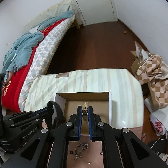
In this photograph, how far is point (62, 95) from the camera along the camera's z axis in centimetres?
26.6

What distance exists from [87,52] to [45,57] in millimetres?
673

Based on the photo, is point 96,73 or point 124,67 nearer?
point 96,73

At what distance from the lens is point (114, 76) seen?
290mm

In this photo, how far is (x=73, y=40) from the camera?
4.703 feet

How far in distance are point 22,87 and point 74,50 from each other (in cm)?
100.0

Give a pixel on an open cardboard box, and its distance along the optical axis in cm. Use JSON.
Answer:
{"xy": [83, 94], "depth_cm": 23.8}

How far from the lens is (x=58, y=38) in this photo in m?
0.76

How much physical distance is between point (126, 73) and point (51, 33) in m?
0.95

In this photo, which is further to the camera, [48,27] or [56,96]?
[48,27]

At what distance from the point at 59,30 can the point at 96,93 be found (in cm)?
98.6

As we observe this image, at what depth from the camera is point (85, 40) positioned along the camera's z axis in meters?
1.29

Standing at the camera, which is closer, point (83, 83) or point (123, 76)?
point (123, 76)

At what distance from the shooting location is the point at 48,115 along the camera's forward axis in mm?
161

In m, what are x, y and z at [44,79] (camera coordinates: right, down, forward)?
(-0.232, -0.030, 0.423)

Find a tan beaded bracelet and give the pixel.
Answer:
(86, 108)

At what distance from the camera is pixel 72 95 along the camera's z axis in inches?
10.08

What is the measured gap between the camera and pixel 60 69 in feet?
3.56

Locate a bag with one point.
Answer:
[158, 126]

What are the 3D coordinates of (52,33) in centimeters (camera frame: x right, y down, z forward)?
(-37.4, -60.9, 76.5)
